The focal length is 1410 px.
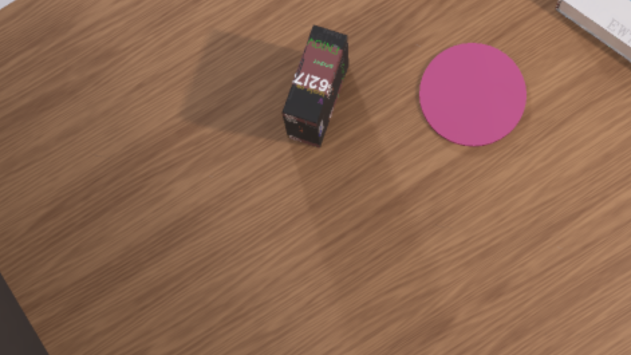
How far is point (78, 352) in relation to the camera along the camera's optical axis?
1.184m

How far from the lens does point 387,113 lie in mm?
1217

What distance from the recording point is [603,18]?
47.07 inches

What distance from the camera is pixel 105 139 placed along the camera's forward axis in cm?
122.1

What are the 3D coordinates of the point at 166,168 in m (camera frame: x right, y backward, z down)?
(-0.128, -1.214, -0.008)

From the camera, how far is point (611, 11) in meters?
1.197

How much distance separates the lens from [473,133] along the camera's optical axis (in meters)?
1.207

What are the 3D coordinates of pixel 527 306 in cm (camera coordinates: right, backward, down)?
(17.6, -117.9, 10.7)

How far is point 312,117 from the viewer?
1.128 meters

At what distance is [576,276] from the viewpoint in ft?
3.880

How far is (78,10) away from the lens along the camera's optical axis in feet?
4.089
